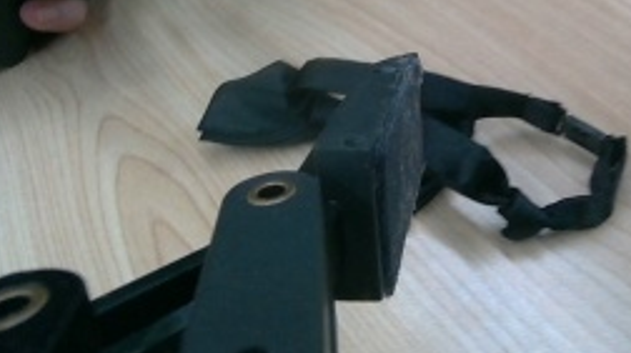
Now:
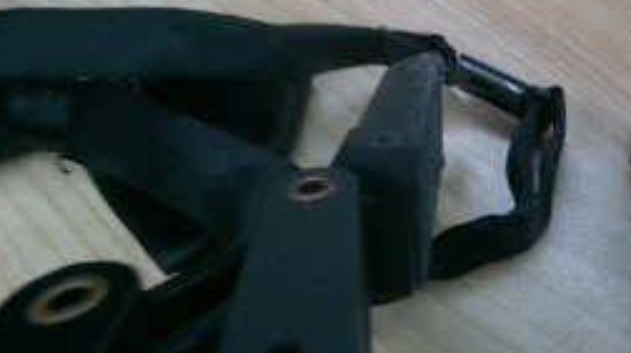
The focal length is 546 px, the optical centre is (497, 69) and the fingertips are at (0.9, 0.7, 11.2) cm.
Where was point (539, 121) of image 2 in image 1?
[611, 159]
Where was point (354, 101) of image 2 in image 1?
[498, 138]
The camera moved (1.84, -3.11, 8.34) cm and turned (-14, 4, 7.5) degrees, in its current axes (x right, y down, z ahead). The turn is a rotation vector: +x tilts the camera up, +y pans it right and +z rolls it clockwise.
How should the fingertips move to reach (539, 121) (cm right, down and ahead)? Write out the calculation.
Same point in image 1: (611, 159)
Lens distortion: small
With the camera's turn undone = (611, 159) rotated by (14, -4, -7.5) degrees = (573, 12)
Disparity in y = 12 - 121 = -109 px
Pixels from centre = 12 - 69 = -57 px
Depth = (focal length * move down - pixels from centre * move ahead) / disparity = (546 * (-3.11) - (-57) * 8.34) / (-109) = (-1698.06 - (-475.38)) / (-109) = -1222.68 / (-109) = 11.2 cm
Right of the camera = (x - centre x) * depth / focal length = (539 - 497) * 11.2 / 546 = 0.9 cm
Down from the camera = (y - centre y) * depth / focal length = (121 - 69) * 11.2 / 546 = 1.1 cm
Offset = (right, down, depth) - fingertips = (0.9, 1.1, 11.2) - (0.9, 0.7, 11.2) = (0.0, 0.4, 0.0) cm
If I closed now, would that point be between the fingertips? yes
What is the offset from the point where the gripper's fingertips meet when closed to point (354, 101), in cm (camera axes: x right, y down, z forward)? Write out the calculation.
Same point in image 1: (498, 138)
Lens distortion: small
With the camera's turn undone = (498, 138) rotated by (14, -4, -7.5) degrees = (460, 6)
Disparity in x = 460 - 354 = 106 px
Pixels from centre = 460 - 497 = -37 px
Depth = (focal length * move right - pixels from centre * move ahead) / disparity = (546 * 1.84 - (-37) * 8.34) / 106 = (1004.64 - (-308.58)) / 106 = 1313.22 / 106 = 12.4 cm
Right of the camera = (x - centre x) * depth / focal length = (354 - 497) * 12.4 / 546 = -3.2 cm
Down from the camera = (y - centre y) * depth / focal length = (101 - 69) * 12.4 / 546 = 0.7 cm
Offset = (right, down, depth) - fingertips = (-3.2, 0.7, 12.4) - (0.9, 0.7, 11.2) = (-4.1, 0.0, 1.2) cm
If I closed now, would that point be between the fingertips? maybe
